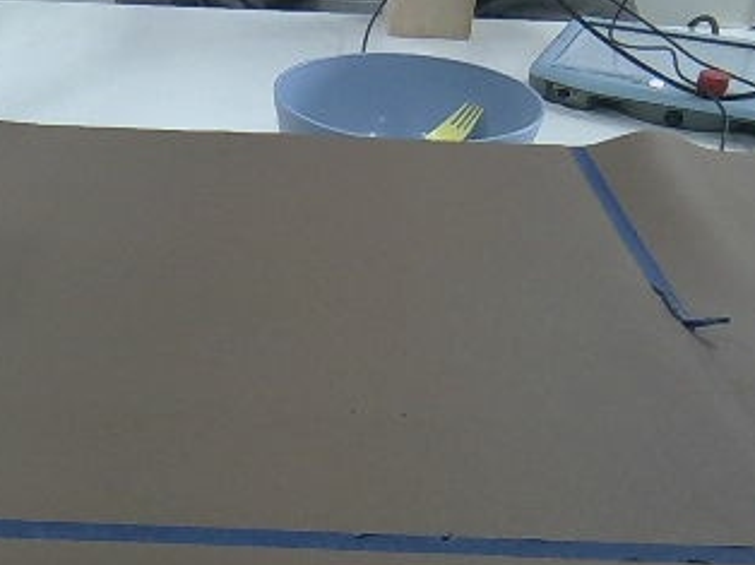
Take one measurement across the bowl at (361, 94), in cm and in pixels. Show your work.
Physical size ≈ 19.6 cm
Edge pixels: (275, 92), (539, 100)
Size in pixels = √((539 − 275)² + (100 − 92)²) = 264 px
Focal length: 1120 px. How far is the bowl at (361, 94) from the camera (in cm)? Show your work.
Depth = focal length × physical size / size in pixels = 1120 × 19.6 / 264 = 83.2 cm
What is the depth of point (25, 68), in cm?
111.9
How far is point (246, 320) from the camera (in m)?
0.526
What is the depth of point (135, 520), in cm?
40.7
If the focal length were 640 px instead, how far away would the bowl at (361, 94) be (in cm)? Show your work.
Depth = focal length × physical size / size in pixels = 640 × 19.6 / 264 = 47.5 cm
